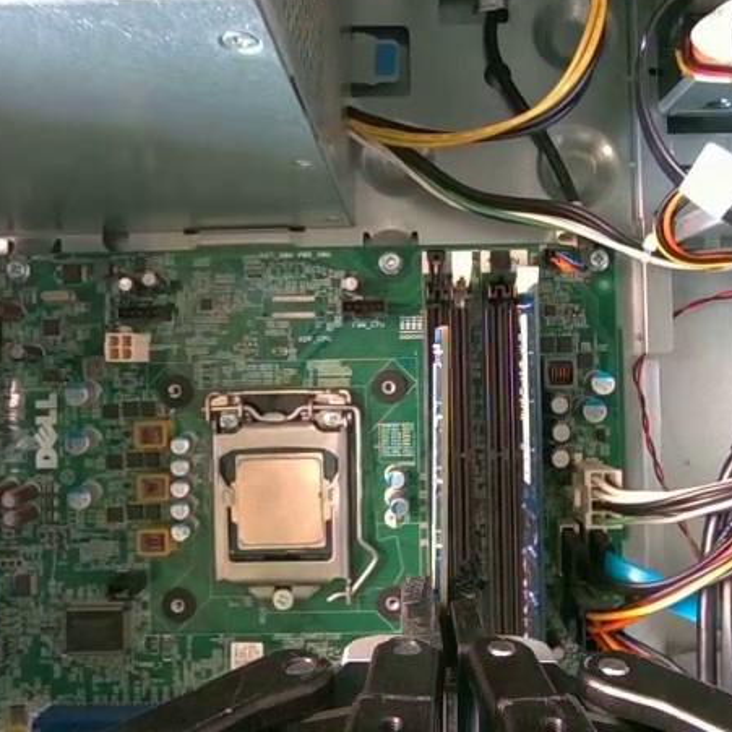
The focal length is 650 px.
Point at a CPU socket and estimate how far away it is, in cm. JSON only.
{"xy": [286, 447], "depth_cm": 22.3}
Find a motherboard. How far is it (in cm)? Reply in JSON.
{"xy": [211, 455], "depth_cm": 22.5}
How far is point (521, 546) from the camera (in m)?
0.217
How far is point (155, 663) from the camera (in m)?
0.226
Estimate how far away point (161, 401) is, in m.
0.228
